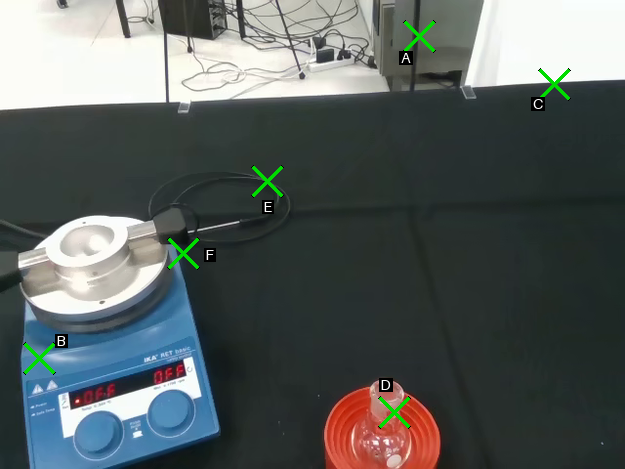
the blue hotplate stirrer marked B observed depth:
54.3 cm
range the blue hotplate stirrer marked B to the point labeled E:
40.3 cm
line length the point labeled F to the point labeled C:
73.3 cm
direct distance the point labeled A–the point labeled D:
221.7 cm
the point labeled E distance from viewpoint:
85.1 cm
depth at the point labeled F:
74.1 cm
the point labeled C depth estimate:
106.8 cm
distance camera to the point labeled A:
243.9 cm
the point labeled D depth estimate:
46.8 cm
